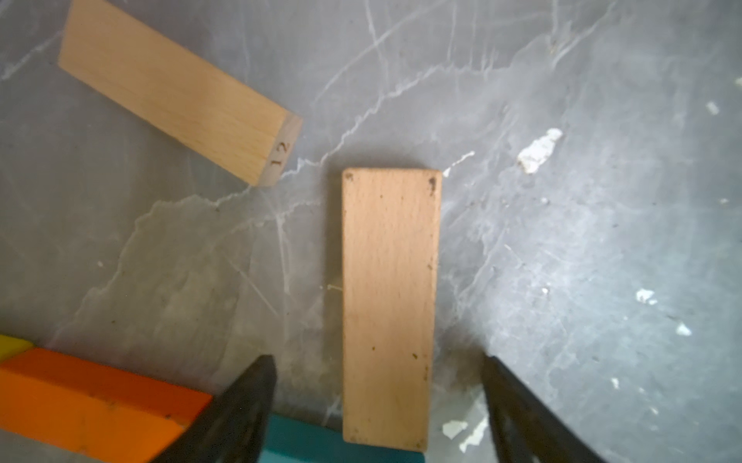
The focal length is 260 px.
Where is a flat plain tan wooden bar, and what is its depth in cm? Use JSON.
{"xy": [390, 309], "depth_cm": 8.3}
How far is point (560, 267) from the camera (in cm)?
8.8
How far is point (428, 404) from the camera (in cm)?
8.4
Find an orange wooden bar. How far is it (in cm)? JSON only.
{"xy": [92, 404], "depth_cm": 10.2}
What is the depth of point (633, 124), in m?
0.08
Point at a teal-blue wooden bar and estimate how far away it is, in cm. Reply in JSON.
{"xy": [296, 441], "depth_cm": 10.0}
